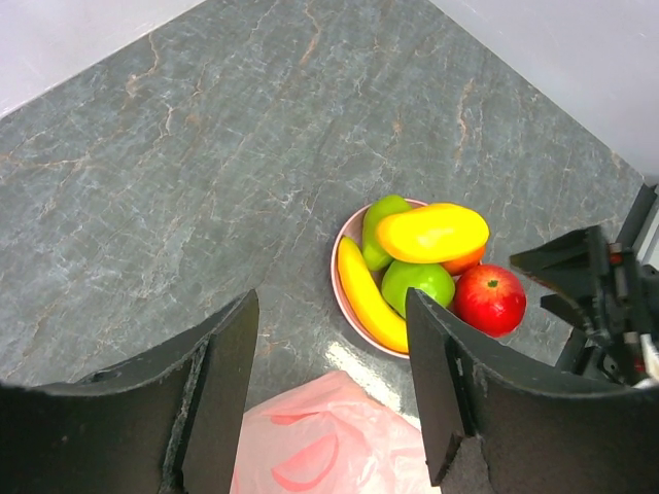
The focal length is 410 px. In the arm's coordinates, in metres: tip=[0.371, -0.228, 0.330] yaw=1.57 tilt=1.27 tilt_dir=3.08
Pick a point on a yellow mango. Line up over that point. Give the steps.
Yellow mango: at (440, 232)
Where the gripper would land: (276, 373)
Offset right in the picture: about 0.147 m
Offset up in the picture: about 0.128 m
Picture right, in the arm's axes = (cos(yaw), sin(yaw)) = (cos(1.57), sin(1.57)) = (0.001, 1.000)
Picture up, in the arm's axes = (-sin(yaw), cos(yaw)) = (-1.000, 0.001)
Move = offset right * picture right + offset up * picture up = 0.147 * (0.001, 1.000) + 0.128 * (-1.000, 0.001) = (-0.128, 0.147) m
Goal = tip + move = (0.371, -0.228) + (-0.128, 0.147) = (0.243, -0.081) m
Length of the move = sqrt((-0.128)^2 + 0.147^2) = 0.195 m
Lined up before moving (within 0.02 m)? 0.195 >= 0.02, so no
